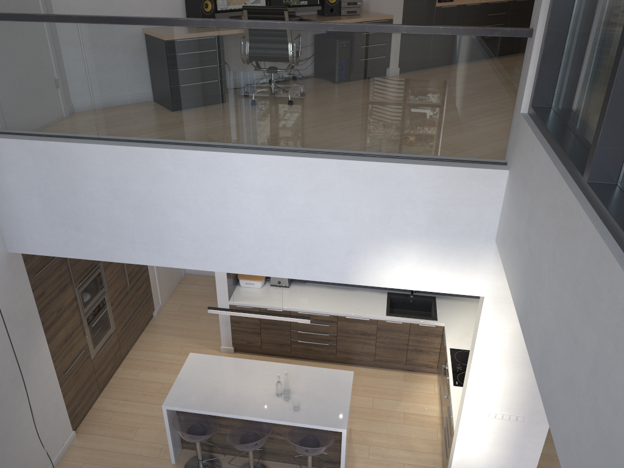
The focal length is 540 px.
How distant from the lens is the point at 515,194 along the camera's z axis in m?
3.44

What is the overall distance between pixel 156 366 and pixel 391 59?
17.1ft

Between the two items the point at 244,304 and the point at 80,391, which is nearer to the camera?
the point at 80,391

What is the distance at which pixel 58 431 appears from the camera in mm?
5735

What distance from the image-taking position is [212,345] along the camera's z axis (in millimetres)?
7449

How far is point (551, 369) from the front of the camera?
8.14 ft

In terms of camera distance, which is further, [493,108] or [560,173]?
[493,108]

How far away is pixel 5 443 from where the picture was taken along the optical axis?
4.90 meters

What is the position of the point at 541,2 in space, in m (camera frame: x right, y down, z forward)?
(1.36, -1.37, 3.20)

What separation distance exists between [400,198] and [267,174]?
0.99 m

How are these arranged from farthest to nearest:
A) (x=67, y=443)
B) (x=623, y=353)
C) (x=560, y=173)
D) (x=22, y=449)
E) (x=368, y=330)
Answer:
(x=368, y=330) > (x=67, y=443) > (x=22, y=449) > (x=560, y=173) > (x=623, y=353)

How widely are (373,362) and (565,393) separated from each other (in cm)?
490

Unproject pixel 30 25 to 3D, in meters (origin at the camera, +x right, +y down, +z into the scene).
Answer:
(-2.00, -1.48, 3.84)

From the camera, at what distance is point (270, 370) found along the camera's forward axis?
19.1 ft

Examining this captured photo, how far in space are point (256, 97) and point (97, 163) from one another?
1.38m

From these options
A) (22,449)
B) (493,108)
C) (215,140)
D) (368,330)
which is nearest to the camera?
(493,108)

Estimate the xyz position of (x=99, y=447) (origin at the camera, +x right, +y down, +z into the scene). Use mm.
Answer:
(-2335, 2348, 5941)

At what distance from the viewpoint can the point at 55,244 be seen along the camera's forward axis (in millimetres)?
4607

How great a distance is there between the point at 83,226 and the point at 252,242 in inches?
56.5

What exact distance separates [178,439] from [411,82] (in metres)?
4.42

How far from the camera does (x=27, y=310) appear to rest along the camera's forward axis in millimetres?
5054

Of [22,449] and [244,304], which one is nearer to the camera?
[22,449]

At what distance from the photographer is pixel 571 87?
304 cm
